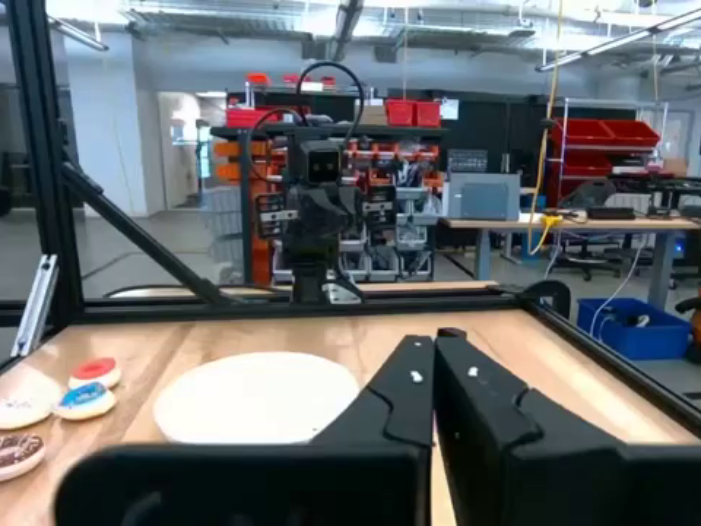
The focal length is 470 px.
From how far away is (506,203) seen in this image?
2272 millimetres

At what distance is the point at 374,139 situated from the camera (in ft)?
7.475

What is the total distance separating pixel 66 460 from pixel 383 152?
6.532ft

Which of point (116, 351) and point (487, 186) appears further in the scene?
point (487, 186)

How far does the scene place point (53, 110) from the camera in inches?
26.18

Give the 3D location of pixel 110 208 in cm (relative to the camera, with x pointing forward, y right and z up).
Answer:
(70.3, -34.4, 7.9)

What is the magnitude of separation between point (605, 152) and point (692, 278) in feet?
3.867

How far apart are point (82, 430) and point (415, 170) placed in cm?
199.4

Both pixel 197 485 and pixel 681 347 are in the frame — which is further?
pixel 681 347

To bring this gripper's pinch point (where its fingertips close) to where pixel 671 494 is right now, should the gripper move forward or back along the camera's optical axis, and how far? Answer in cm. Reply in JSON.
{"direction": "back", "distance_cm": 7.5}

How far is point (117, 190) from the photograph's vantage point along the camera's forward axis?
197.02 inches

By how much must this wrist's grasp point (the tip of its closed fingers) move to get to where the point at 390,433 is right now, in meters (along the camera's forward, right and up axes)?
(-0.048, -0.013, -0.003)

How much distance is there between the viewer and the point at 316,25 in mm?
4613

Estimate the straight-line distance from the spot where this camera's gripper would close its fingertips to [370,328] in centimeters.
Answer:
60.9

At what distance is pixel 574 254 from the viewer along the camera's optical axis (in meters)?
3.611

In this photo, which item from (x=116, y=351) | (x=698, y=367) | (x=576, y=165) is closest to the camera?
(x=116, y=351)

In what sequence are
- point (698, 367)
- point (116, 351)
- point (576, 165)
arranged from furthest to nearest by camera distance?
point (576, 165) > point (698, 367) > point (116, 351)

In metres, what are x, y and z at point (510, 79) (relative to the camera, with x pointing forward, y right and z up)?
(4.815, 1.669, 1.911)

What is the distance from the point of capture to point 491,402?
0.220ft

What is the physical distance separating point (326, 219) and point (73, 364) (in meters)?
0.356

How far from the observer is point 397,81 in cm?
482.7

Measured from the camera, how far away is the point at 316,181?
2.002 ft

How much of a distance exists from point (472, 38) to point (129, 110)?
353.2 centimetres

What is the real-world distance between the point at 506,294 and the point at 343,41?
4459 millimetres

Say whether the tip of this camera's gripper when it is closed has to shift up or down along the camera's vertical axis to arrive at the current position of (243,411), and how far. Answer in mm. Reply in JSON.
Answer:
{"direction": "down", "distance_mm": 123}

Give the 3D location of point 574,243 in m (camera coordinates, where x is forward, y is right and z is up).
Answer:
(3.699, 1.814, 0.160)

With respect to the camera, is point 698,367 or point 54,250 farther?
point 698,367
